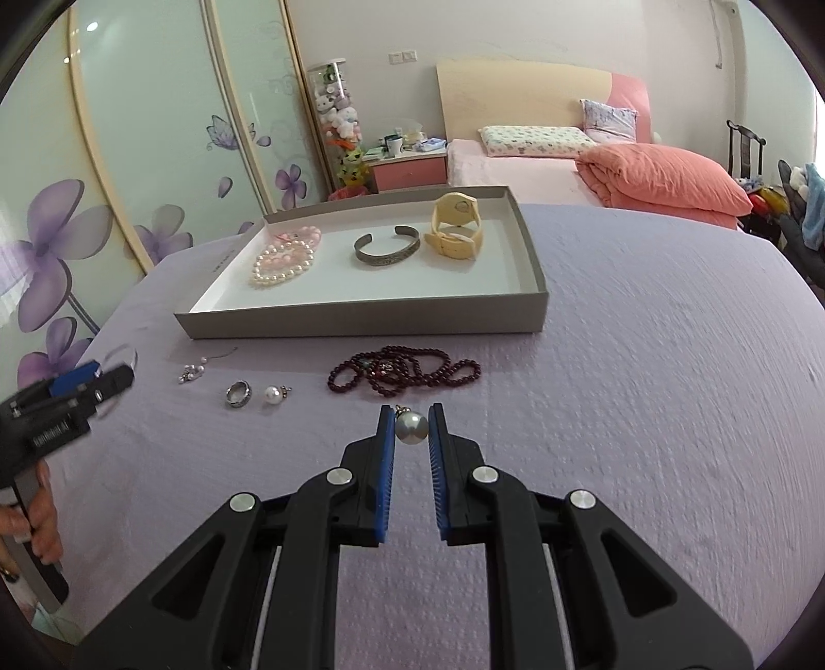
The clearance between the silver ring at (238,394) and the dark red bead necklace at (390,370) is 6 cm.
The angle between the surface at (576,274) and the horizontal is 0 deg.
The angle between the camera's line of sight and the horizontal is 45 deg.
